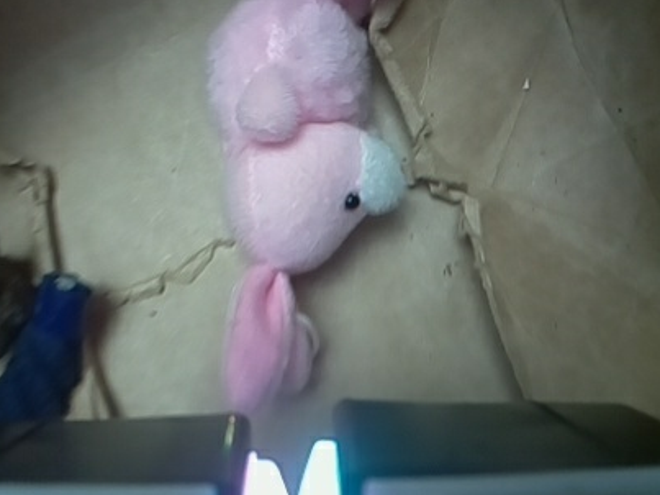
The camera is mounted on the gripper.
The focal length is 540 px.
> How much distance separates the camera from pixel x=67, y=258? A rough figure will do.
Its depth is about 5 inches.
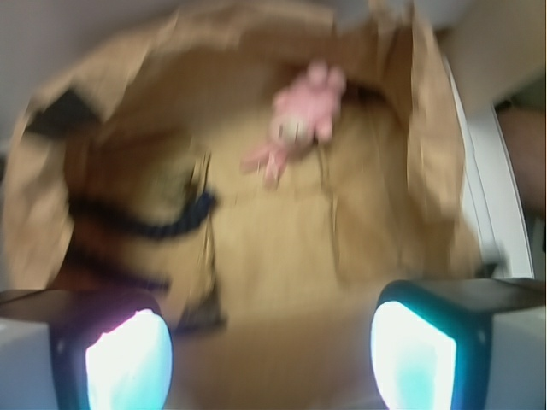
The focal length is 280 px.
> How much distance separates the camera from pixel x=114, y=90? A rough figure will do.
Its depth is about 6 inches.
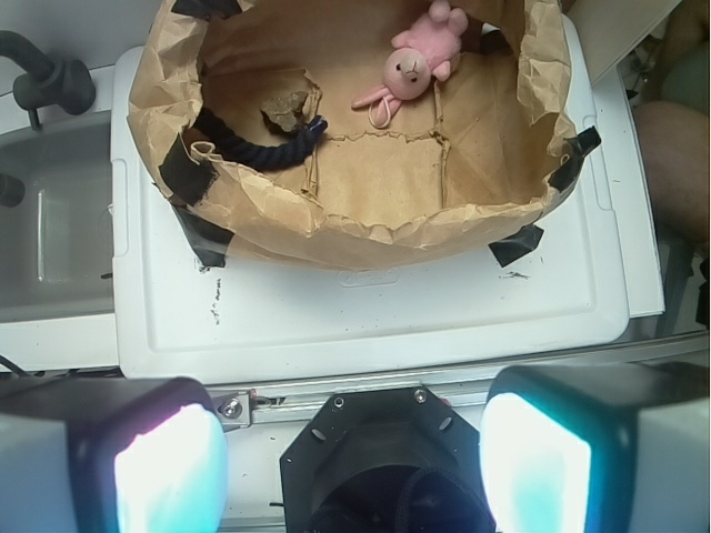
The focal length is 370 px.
> How much distance separates the camera from pixel x=602, y=28? A rough figure will do.
Its depth is about 10 inches.
